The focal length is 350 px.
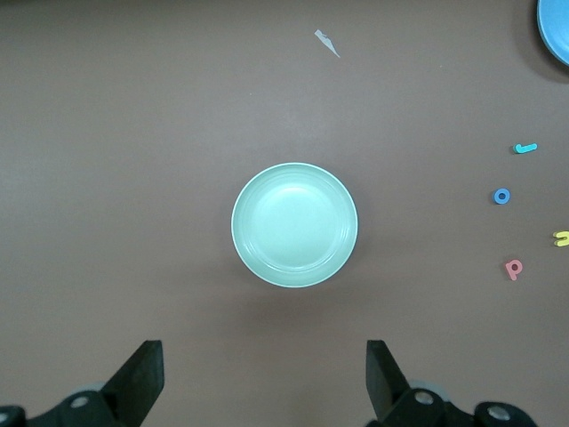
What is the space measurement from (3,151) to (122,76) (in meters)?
0.234

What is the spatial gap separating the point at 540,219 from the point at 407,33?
1.206ft

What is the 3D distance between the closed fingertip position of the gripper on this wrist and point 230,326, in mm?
443

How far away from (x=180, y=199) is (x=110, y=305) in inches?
8.61

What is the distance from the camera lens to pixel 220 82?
1.781ft

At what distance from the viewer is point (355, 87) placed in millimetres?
541

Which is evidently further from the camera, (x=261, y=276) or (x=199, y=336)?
(x=199, y=336)

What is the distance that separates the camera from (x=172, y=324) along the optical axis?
0.583 metres

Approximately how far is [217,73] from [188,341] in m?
0.444

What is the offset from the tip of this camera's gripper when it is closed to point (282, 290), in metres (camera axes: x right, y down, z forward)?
(0.002, 0.059, 0.410)

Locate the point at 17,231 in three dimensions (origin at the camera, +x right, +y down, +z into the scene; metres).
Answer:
(-0.451, 0.024, 0.571)

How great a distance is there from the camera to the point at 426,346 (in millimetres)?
580

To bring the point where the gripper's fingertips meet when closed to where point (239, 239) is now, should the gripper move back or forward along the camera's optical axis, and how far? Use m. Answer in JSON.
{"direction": "forward", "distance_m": 0.379}

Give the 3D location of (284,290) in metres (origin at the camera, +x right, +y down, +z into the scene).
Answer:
(-0.004, 0.121, 0.574)

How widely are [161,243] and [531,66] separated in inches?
25.75

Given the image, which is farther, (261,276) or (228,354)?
(228,354)

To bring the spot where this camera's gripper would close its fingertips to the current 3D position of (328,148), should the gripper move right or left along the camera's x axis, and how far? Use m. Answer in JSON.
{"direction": "right", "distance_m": 0.076}

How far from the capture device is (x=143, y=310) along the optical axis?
1.906 feet

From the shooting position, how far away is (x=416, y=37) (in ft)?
1.748

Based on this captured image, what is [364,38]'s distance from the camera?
21.02 inches

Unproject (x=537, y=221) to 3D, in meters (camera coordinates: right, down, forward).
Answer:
(0.409, 0.007, 0.558)

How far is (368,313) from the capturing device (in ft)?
1.889

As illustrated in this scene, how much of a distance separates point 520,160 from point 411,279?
25.9cm

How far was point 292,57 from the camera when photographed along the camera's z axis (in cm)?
53.8
